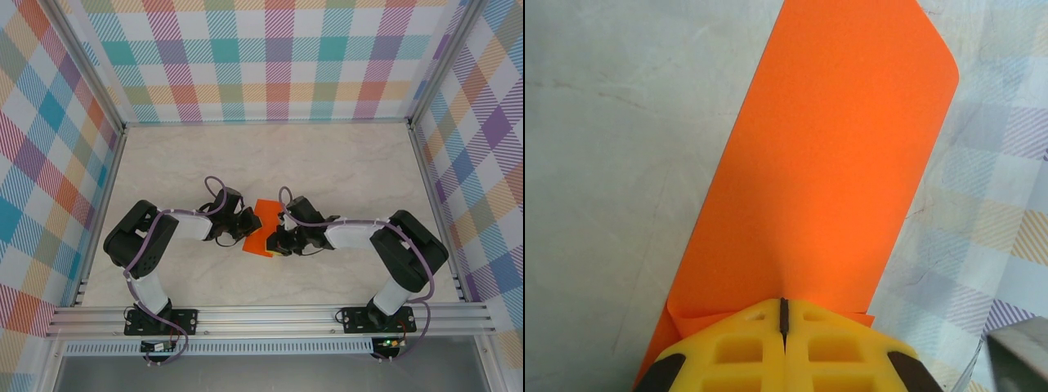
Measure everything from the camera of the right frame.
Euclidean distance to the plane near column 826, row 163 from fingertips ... 4.6 centimetres
